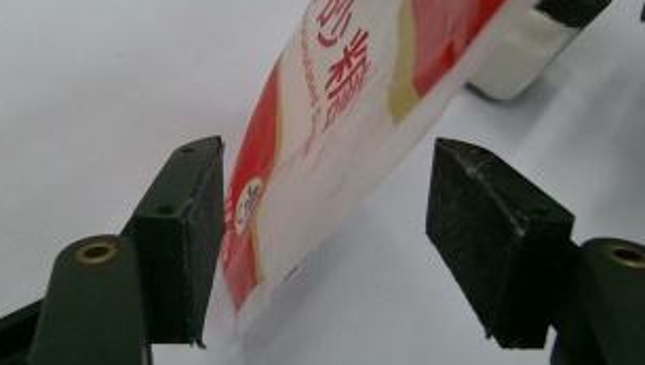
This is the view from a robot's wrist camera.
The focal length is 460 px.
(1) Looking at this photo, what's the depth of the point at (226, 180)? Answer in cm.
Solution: 21.6cm
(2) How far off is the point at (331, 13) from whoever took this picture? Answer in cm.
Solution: 13.5cm
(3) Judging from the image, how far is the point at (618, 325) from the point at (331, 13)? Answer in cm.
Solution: 10.6cm
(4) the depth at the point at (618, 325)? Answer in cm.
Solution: 6.2cm
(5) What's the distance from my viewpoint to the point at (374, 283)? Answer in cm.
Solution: 21.6cm
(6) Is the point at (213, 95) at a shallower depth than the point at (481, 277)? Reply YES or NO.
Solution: NO
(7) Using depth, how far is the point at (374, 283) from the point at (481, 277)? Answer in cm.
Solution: 13.0cm
